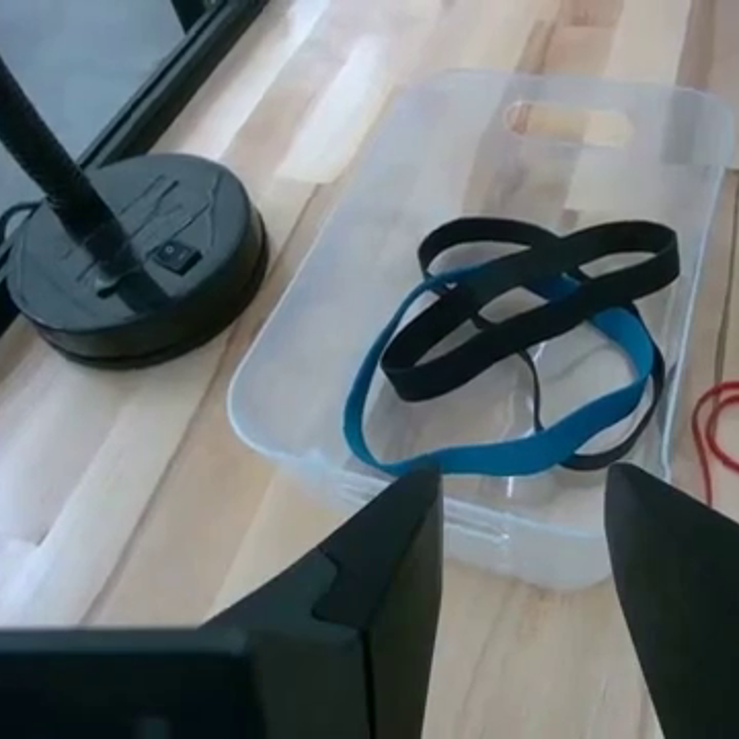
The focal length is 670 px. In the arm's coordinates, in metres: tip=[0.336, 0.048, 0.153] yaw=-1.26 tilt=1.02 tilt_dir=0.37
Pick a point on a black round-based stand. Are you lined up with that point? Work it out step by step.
Black round-based stand: pixel (124, 315)
Where the gripper would land, going straight down: (537, 701)
Gap right in the image: about -0.179 m
Gap up in the image: about 0.158 m
Image right, in the arm's axes = (cos(yaw), sin(yaw)) = (cos(-1.26), sin(-1.26)) = (0.306, -0.952)
Image up, in the arm's axes = (-sin(yaw), cos(yaw)) = (0.952, 0.306)
Move = gap right * image right + gap up * image up = -0.179 * (0.306, -0.952) + 0.158 * (0.952, 0.306) = (0.096, 0.219) m
Goal = tip + move = (0.336, 0.048) + (0.096, 0.219) = (0.432, 0.267) m
Length of the move = sqrt(0.096^2 + 0.219^2) = 0.239 m
Lined up (within 0.02 m)? 0.239 >= 0.02, so no
